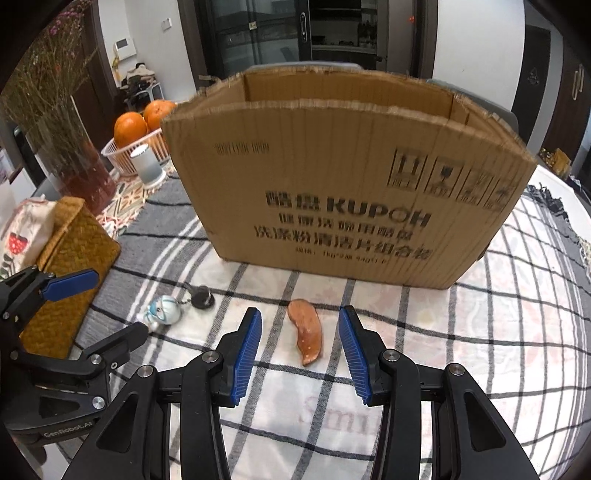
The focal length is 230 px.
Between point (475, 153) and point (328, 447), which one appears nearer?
point (475, 153)

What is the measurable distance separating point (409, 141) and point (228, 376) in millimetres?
121

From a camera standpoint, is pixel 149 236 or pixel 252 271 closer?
pixel 252 271

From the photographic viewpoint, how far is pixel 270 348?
17.2 cm

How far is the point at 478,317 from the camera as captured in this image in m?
0.165

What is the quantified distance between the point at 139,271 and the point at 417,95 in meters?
0.362

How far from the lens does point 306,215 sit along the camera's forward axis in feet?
0.473

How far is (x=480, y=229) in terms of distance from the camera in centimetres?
11.3

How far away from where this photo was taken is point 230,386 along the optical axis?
0.063 metres

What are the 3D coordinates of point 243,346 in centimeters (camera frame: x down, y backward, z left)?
(3.6, -8.2, 2.1)

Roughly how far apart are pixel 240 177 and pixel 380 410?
191 millimetres

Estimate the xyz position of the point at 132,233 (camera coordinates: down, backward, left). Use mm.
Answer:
(-29, -261, 237)

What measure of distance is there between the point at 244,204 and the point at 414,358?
0.177 m

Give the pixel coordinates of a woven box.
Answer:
[71, 255]

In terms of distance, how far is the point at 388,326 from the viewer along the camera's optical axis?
174mm

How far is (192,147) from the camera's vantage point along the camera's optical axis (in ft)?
0.372

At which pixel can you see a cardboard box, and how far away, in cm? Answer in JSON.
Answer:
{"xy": [332, 184], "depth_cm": 11.9}

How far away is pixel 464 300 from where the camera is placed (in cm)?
17.8

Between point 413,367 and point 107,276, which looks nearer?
point 413,367
